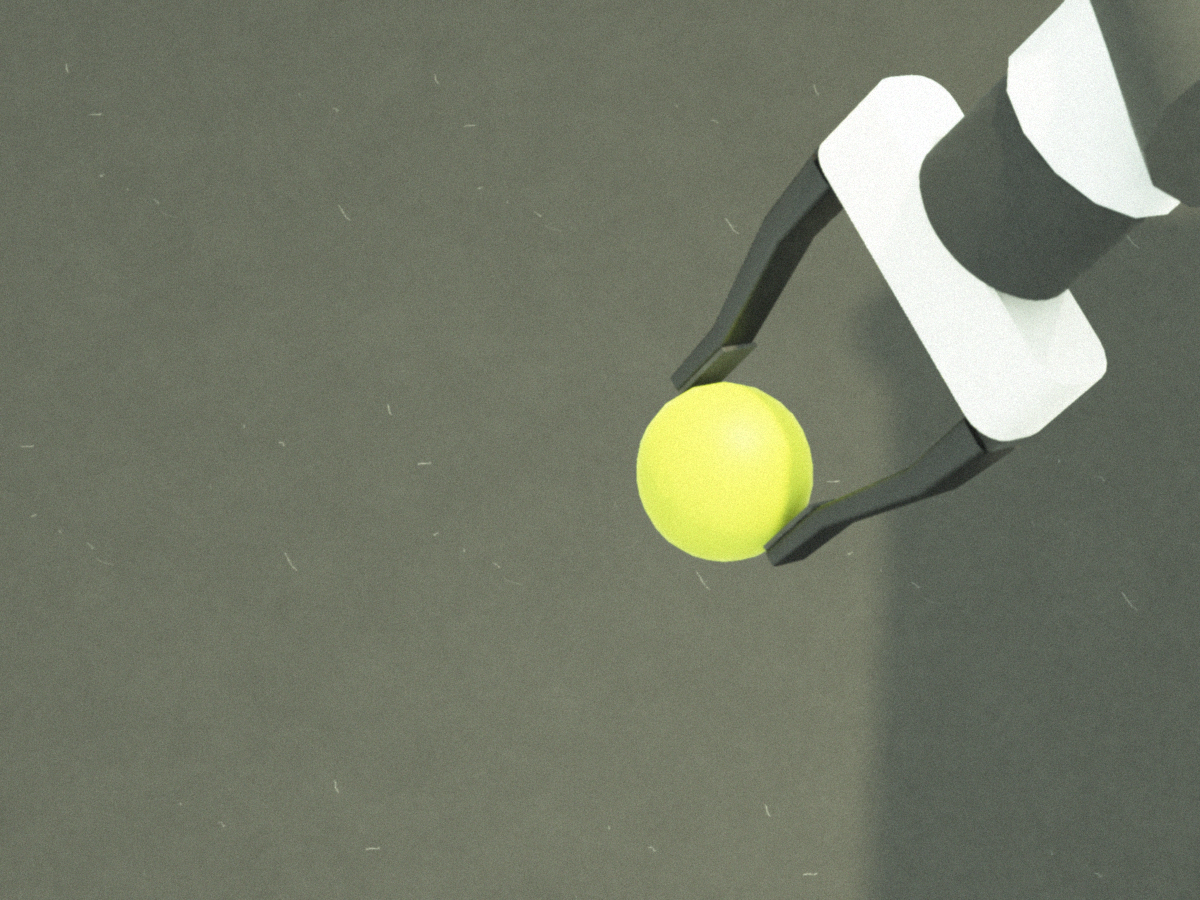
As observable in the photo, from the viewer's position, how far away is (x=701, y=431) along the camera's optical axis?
102.4 cm

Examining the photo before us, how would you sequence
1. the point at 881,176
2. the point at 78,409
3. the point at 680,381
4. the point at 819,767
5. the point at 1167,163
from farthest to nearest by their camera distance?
the point at 78,409, the point at 819,767, the point at 680,381, the point at 881,176, the point at 1167,163

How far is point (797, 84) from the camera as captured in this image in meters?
2.394

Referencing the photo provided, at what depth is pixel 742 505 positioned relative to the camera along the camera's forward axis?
3.350 feet

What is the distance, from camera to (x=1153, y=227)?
230.3 centimetres

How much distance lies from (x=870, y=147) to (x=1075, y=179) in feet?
0.305

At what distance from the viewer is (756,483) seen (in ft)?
3.347

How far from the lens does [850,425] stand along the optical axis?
224.0cm

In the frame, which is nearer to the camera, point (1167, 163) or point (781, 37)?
point (1167, 163)

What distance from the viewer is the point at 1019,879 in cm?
205.7

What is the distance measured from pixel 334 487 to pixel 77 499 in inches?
7.90

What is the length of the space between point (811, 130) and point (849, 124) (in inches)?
55.77

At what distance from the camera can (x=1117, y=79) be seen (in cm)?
85.7

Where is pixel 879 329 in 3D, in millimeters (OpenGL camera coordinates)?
(218, 94, -2278)

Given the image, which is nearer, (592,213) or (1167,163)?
(1167,163)

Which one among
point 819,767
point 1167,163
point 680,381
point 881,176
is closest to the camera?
point 1167,163

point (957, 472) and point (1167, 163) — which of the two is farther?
point (957, 472)

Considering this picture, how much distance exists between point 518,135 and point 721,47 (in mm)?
186

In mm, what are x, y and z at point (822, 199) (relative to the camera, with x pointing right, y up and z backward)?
(75, 85, -991)

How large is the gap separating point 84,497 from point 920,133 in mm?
1407

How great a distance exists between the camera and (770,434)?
40.37 inches

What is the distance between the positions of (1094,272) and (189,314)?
718 mm

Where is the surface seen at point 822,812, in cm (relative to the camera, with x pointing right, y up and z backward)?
(15.9, -26.0, -209.2)
